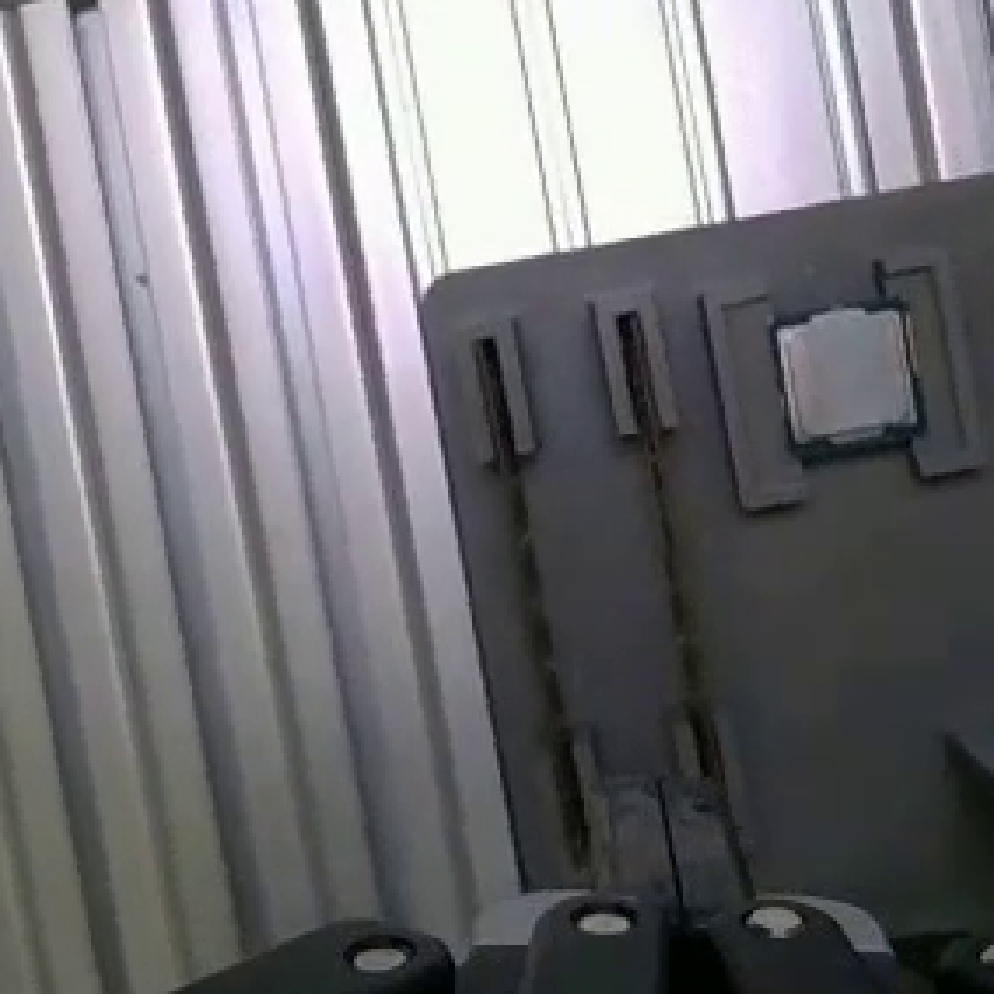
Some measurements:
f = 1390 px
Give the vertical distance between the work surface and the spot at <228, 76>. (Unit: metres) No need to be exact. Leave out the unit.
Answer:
0.00
